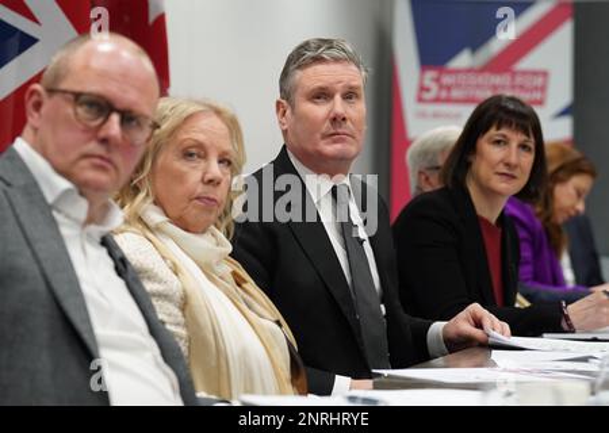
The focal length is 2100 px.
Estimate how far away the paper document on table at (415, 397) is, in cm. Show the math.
Opposite edges: (346, 395), (485, 395)
Physical size ≈ 26.2 cm
Apparent size = 485 - 346 = 139 px
Distance from the camera = focal length · physical size / apparent size = 2100 · 26.2 / 139 = 395.8 cm
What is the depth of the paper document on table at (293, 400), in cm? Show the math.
Opposite edges: (238, 400), (346, 400)
Physical size ≈ 18.6 cm
Apparent size = 346 - 238 = 108 px
Distance from the camera = focal length · physical size / apparent size = 2100 · 18.6 / 108 = 361.7 cm
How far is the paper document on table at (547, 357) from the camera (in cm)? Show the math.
Opposite edges: (491, 358), (600, 358)
Physical size ≈ 29.9 cm
Apparent size = 600 - 491 = 109 px
Distance from the camera = focal length · physical size / apparent size = 2100 · 29.9 / 109 = 576.1 cm
